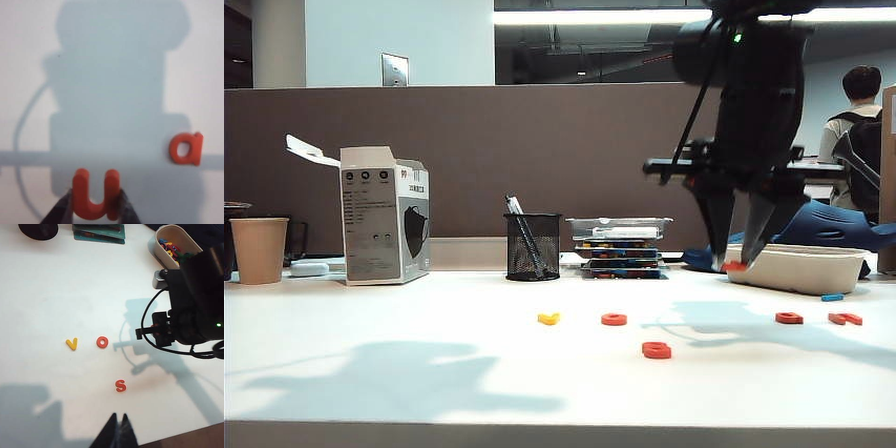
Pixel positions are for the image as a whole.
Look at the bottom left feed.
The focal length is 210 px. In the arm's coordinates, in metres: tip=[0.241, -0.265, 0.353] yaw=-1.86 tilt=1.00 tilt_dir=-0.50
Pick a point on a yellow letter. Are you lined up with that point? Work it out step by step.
Yellow letter: at (72, 344)
Going straight down, the gripper lands at: (72, 434)
Error right in the picture ~ -0.027 m
Error up in the picture ~ 0.161 m
Picture right, in the arm's axes = (cos(yaw), sin(yaw)) = (cos(-1.86), sin(-1.86)) = (-0.285, -0.958)
Picture up, in the arm's axes = (-sin(yaw), cos(yaw)) = (0.958, -0.285)
Move = error right * picture right + error up * picture up = -0.027 * (-0.285, -0.958) + 0.161 * (0.958, -0.285) = (0.162, -0.020) m
New position = tip + move = (0.241, -0.265) + (0.162, -0.020) = (0.403, -0.285) m
Distance to move = sqrt(0.162**2 + (-0.020)**2) = 0.163 m
Lined up (within 0.02 m)? 0.163 >= 0.02, so no
